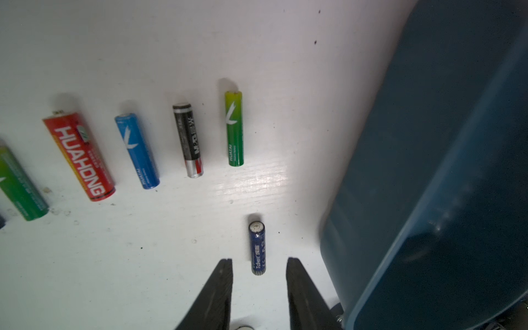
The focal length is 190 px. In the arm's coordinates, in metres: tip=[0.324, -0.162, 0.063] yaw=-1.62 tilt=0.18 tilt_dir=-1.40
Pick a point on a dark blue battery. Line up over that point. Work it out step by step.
Dark blue battery: pixel (257, 231)
Where the gripper would land: (249, 201)
Error right in the picture ~ 0.004 m
Error up in the picture ~ -0.019 m
Picture right, in the arm's axes = (cos(yaw), sin(yaw)) = (cos(-1.62), sin(-1.62)) = (-0.049, -0.999)
Picture up, in the arm's axes = (-sin(yaw), cos(yaw)) = (0.999, -0.049)
Move = error right * picture right + error up * picture up = 0.004 * (-0.049, -0.999) + (-0.019) * (0.999, -0.049) = (-0.019, -0.003) m
Target = tip + move = (0.324, -0.162) + (-0.019, -0.003) = (0.305, -0.165) m
Distance to move = sqrt((-0.019)**2 + (-0.003)**2) = 0.019 m
Lined up already (within 0.02 m)? 0.019 < 0.02, so yes
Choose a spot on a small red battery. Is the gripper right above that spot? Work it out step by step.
Small red battery: pixel (66, 126)
Where the gripper would land: (249, 201)
Error right in the picture ~ -0.092 m
Error up in the picture ~ 0.064 m
Picture right, in the arm's axes = (cos(yaw), sin(yaw)) = (cos(-1.62), sin(-1.62)) = (-0.049, -0.999)
Picture up, in the arm's axes = (-sin(yaw), cos(yaw)) = (0.999, -0.049)
Move = error right * picture right + error up * picture up = -0.092 * (-0.049, -0.999) + 0.064 * (0.999, -0.049) = (0.068, 0.089) m
Target = tip + move = (0.324, -0.162) + (0.068, 0.089) = (0.392, -0.073) m
Distance to move = sqrt(0.068**2 + 0.089**2) = 0.112 m
Lined up (within 0.02 m)? 0.112 >= 0.02, so no
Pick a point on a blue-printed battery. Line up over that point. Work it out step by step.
Blue-printed battery: pixel (127, 121)
Where the gripper would land: (249, 201)
Error right in the picture ~ -0.064 m
Error up in the picture ~ 0.064 m
Picture right, in the arm's axes = (cos(yaw), sin(yaw)) = (cos(-1.62), sin(-1.62)) = (-0.049, -0.999)
Picture up, in the arm's axes = (-sin(yaw), cos(yaw)) = (0.999, -0.049)
Move = error right * picture right + error up * picture up = -0.064 * (-0.049, -0.999) + 0.064 * (0.999, -0.049) = (0.067, 0.061) m
Target = tip + move = (0.324, -0.162) + (0.067, 0.061) = (0.391, -0.101) m
Distance to move = sqrt(0.067**2 + 0.061**2) = 0.091 m
Lined up already (within 0.02 m)? 0.091 >= 0.02, so no
